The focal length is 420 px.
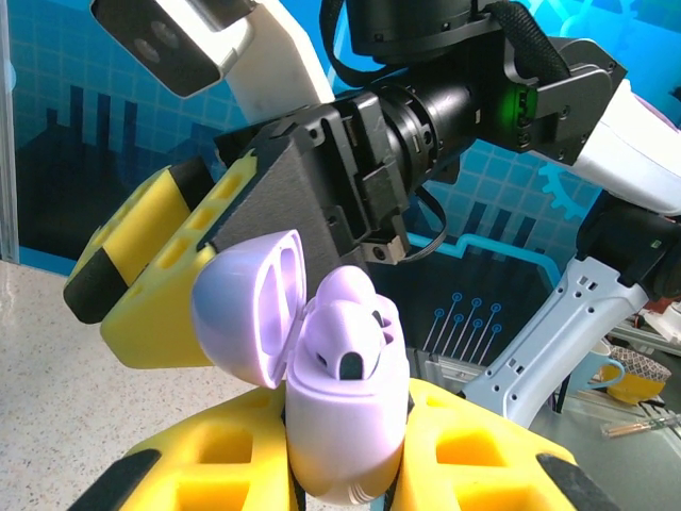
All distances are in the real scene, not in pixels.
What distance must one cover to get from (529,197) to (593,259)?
0.929ft

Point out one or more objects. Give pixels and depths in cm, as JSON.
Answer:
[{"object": "lilac earbud", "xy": [358, 325], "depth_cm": 6.5}, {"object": "lilac charging case", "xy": [346, 426], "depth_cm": 6.0}]

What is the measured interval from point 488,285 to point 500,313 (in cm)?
6.0

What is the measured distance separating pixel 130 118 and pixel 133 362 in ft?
2.156

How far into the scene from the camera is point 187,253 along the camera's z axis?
101 mm

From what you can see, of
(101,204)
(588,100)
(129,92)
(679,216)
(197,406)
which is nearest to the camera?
(588,100)

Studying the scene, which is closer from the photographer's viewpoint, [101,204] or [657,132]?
[657,132]

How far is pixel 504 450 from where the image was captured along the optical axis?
0.064 m

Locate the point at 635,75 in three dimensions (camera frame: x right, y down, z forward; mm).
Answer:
(419, -255, 581)

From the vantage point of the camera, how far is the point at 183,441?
0.213ft

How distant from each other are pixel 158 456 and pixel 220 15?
0.403 feet

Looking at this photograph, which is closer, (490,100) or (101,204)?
(490,100)

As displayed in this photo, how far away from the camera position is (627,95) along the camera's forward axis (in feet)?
0.845

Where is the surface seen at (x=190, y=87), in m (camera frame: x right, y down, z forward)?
(-0.054, -0.060, 0.148)

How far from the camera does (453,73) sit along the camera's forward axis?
0.670 feet

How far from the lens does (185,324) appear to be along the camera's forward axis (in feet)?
0.334

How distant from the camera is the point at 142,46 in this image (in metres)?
0.136

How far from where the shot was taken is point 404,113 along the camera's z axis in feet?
0.584
